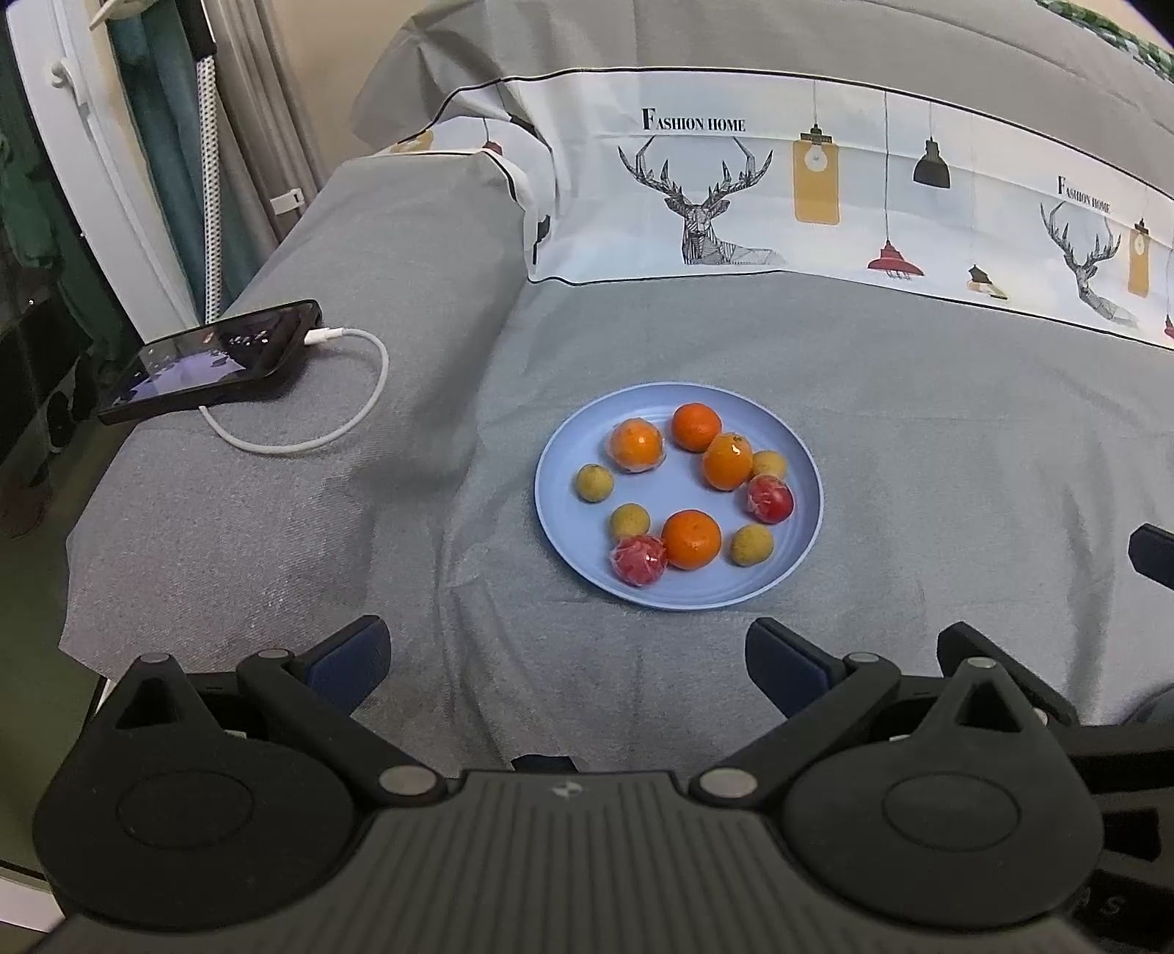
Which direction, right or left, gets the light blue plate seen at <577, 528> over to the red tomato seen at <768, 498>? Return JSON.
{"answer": "right"}

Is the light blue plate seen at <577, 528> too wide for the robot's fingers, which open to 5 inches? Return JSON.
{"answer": true}

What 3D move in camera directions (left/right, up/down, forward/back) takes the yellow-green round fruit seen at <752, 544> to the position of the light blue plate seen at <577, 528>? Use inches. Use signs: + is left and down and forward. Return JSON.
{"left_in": 4.4, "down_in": -0.4, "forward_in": 1.4}

